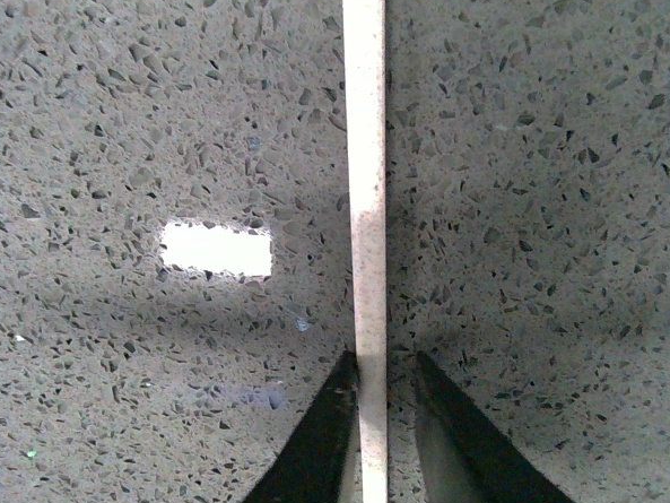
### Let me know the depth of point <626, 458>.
10.4 centimetres.

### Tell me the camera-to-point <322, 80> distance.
8.5 centimetres.

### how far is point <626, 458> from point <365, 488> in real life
6.3 centimetres.

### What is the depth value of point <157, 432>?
11.1 centimetres.

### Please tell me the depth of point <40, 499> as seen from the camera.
12.0 centimetres.

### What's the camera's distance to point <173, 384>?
10.6 centimetres.

